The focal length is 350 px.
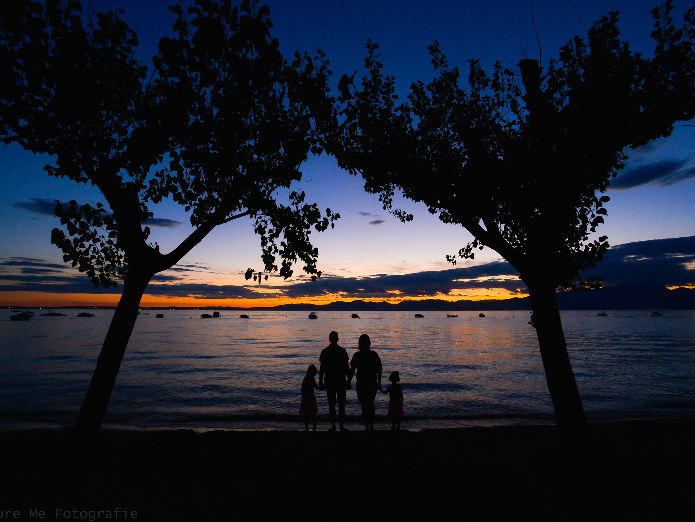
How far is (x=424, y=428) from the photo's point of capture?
12.4 metres

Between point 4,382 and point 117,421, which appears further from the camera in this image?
point 4,382

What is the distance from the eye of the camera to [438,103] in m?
8.68

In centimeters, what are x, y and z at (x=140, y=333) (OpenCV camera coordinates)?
(-4283, 1492, 7032)

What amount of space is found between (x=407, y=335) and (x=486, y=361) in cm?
3891

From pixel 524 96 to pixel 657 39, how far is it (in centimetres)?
232

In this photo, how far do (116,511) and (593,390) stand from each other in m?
23.0

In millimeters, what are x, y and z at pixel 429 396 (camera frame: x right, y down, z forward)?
(4312, 7123, 18458)

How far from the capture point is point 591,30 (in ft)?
24.1

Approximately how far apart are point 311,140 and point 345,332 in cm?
7010

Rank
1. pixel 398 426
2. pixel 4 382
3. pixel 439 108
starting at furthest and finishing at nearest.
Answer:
pixel 4 382 > pixel 398 426 > pixel 439 108

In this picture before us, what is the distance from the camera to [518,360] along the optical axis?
32438 mm

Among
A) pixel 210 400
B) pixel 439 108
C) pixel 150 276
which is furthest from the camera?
pixel 210 400

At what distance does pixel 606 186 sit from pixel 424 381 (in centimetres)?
1771

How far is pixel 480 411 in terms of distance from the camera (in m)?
15.5

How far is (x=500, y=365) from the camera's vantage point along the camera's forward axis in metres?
29.6

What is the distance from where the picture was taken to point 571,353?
38212 mm

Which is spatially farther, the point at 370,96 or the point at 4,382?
the point at 4,382

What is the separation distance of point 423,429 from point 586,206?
7831 mm

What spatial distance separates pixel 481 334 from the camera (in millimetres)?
71256

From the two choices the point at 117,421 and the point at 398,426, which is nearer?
the point at 398,426

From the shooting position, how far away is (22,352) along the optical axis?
3645 cm

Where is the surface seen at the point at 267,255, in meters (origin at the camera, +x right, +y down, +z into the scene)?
(-2.04, -0.14, 8.77)
